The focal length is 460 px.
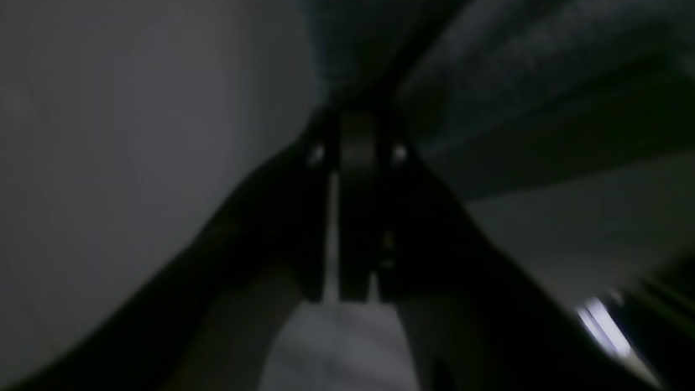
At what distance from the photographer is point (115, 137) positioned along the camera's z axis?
156 millimetres

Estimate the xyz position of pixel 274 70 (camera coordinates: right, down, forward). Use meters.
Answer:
(-0.024, -0.041, 0.145)

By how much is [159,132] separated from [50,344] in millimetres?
90

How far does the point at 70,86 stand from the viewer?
0.512 ft

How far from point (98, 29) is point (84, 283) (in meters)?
0.089

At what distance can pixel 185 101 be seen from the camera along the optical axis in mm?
151

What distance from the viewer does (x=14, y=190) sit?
165mm

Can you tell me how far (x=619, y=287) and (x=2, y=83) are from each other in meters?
0.215

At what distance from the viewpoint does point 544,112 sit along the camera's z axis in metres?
0.129

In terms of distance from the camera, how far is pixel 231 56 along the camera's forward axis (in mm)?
146

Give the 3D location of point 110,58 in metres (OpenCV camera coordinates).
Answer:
(-0.081, -0.047, 0.152)

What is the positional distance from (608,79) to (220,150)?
0.391 feet

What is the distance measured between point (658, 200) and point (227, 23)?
0.140 meters

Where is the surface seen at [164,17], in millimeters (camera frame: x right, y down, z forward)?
(-61, -59, 147)

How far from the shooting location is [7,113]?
16.1 cm

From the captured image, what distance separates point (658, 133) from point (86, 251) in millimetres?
188

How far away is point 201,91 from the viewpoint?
5.88 inches

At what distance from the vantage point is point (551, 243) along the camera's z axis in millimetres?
136
